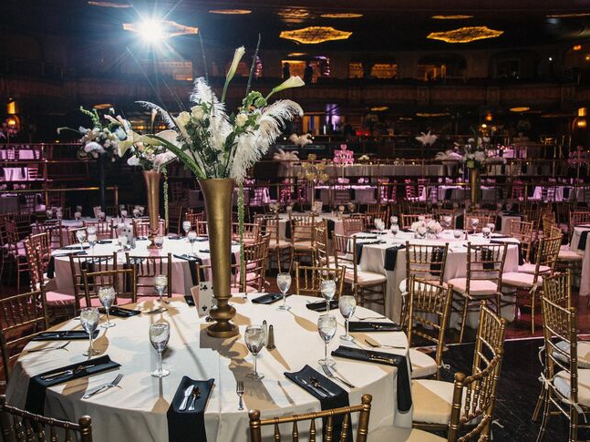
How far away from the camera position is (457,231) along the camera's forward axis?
6.19 metres

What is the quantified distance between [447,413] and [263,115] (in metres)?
1.71

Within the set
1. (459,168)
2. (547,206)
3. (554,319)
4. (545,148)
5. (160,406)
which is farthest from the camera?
(545,148)

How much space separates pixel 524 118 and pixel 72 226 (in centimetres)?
1783

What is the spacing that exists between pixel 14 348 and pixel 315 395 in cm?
410

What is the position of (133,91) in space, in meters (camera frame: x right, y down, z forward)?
(-4.91, -3.94, 16.02)

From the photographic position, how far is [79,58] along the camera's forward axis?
1766 centimetres

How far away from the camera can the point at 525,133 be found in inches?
800

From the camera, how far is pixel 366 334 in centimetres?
281

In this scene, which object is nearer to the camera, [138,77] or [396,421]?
[396,421]

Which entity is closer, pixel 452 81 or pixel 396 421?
pixel 396 421

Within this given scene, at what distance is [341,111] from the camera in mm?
19250

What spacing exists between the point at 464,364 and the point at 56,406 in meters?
3.46

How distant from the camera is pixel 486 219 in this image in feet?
24.7

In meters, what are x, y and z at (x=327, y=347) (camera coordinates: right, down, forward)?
(0.16, 0.62, 2.59)

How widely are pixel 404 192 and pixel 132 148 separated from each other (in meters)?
9.04

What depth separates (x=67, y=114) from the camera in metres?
16.5

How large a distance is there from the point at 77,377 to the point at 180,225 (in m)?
8.07

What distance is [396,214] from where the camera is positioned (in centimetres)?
1217

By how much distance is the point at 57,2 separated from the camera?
42.6 ft

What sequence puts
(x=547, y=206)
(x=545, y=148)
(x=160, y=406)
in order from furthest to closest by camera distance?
(x=545, y=148) > (x=547, y=206) > (x=160, y=406)

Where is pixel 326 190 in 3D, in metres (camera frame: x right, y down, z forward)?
(0.73, -0.70, 12.37)

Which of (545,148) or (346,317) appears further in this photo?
(545,148)
